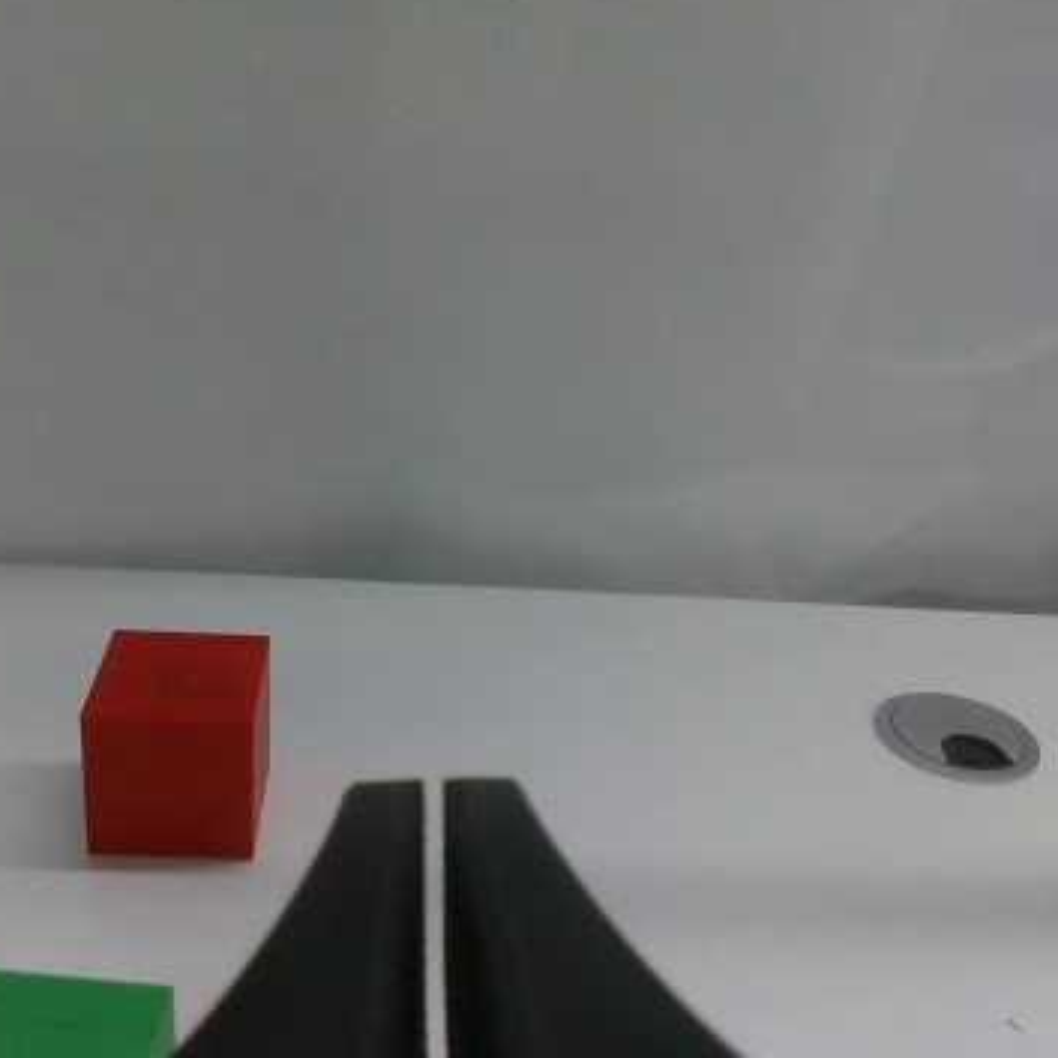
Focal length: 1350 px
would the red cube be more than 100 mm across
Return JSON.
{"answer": false}
